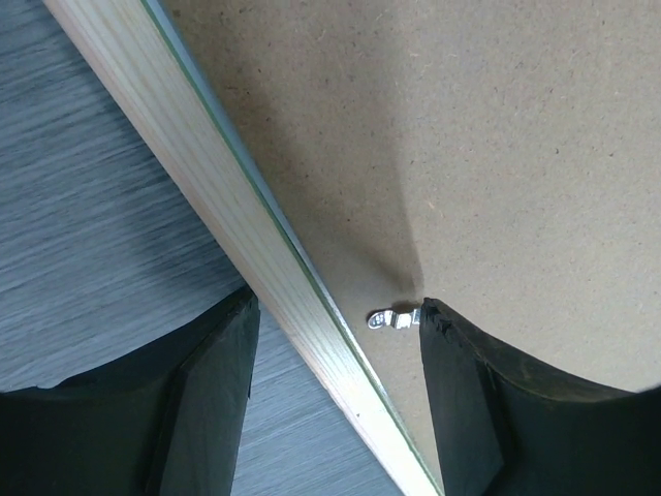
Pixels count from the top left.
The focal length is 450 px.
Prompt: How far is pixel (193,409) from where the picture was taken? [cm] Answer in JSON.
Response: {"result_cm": 8.7}

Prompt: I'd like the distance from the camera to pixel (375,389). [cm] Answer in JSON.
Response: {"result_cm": 18.2}

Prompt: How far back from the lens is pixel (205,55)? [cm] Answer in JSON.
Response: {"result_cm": 10.3}

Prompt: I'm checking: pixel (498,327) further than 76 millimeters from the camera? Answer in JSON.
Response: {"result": true}

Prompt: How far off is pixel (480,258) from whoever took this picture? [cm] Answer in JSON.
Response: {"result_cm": 16.0}

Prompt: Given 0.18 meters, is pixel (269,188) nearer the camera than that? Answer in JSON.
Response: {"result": true}

